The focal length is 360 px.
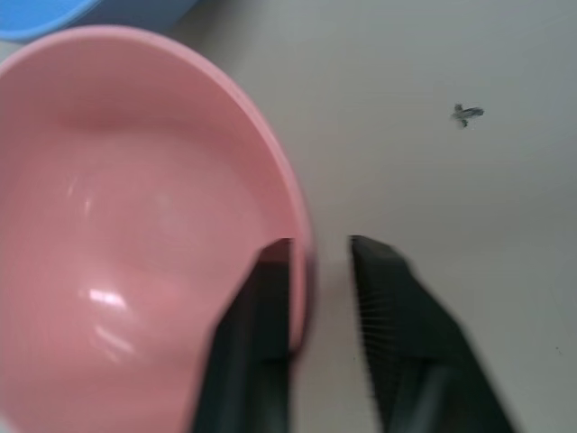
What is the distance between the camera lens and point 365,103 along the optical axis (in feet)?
0.442

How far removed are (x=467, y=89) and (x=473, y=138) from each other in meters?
0.017

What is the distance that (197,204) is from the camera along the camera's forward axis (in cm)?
13.4

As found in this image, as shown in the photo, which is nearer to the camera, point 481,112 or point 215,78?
point 215,78

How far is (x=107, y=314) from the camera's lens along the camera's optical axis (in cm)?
14.3

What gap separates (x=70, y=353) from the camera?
136 millimetres

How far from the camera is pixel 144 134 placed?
131 mm

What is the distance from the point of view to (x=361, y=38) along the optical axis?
134 millimetres

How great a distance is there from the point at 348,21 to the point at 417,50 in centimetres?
2.9

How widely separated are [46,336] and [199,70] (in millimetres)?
119

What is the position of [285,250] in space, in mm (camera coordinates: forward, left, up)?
(84, 1, -8)

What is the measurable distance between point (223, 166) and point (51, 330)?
9.4 centimetres

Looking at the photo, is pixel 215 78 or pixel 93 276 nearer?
pixel 215 78

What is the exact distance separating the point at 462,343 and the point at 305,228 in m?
0.042

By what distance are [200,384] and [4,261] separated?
0.390 ft

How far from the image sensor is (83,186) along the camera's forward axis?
0.142 meters

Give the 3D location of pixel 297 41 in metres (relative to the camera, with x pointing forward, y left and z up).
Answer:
(0.142, -0.003, 0.071)

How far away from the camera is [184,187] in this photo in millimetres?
135

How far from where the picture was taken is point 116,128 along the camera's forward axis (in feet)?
0.427

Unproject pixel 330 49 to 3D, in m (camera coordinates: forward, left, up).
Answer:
(0.138, -0.016, 0.066)

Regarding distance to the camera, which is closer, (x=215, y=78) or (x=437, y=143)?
(x=215, y=78)
